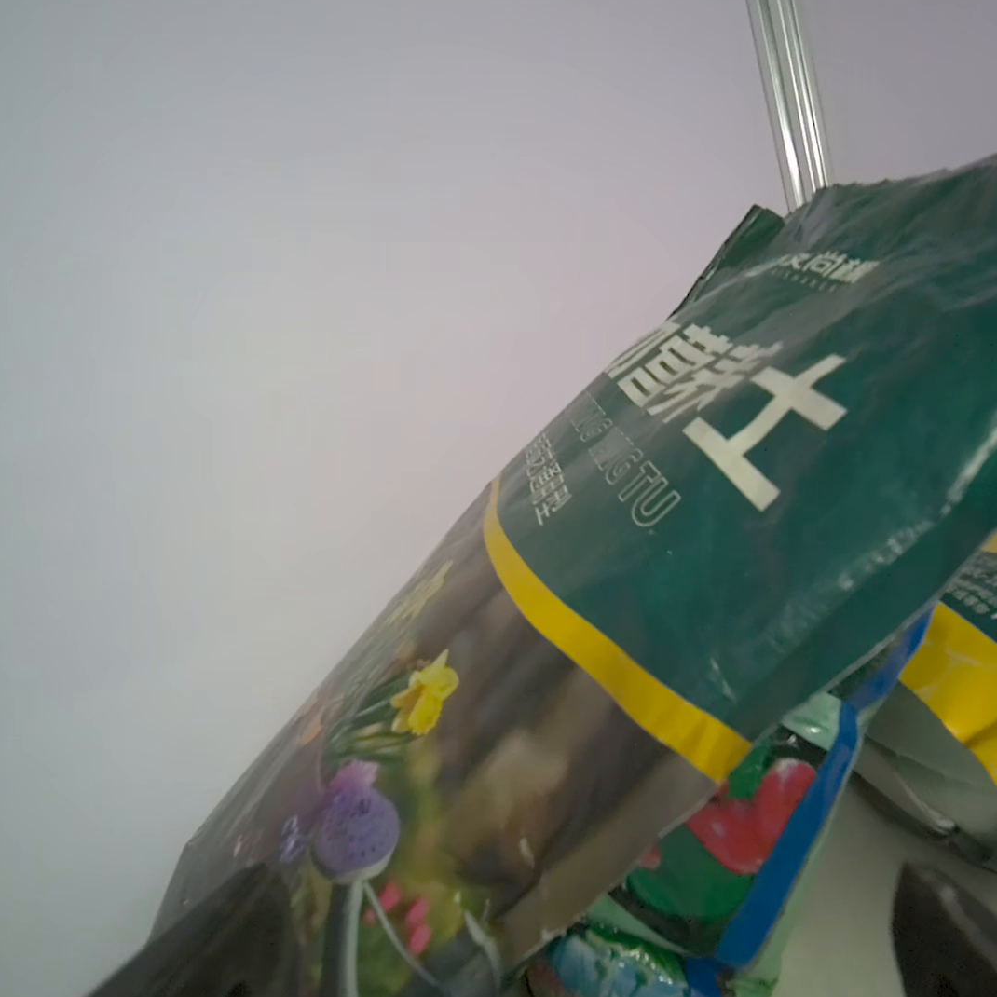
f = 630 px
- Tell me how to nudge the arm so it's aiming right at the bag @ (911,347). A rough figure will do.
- right: 0.06m / up: 0.06m
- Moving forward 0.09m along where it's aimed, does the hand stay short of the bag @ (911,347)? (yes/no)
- no
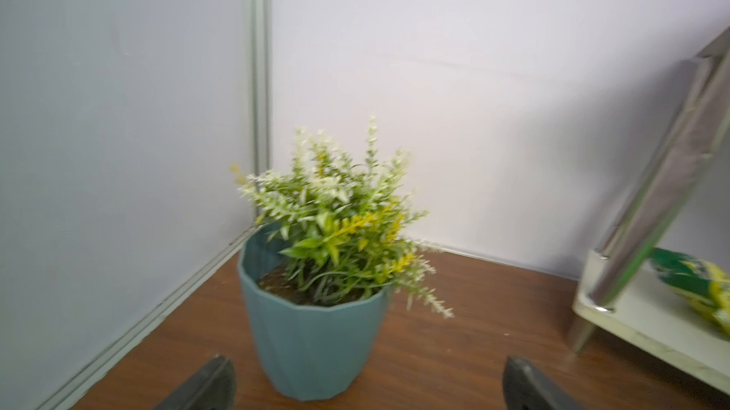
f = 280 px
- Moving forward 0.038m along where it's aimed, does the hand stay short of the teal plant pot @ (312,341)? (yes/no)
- yes
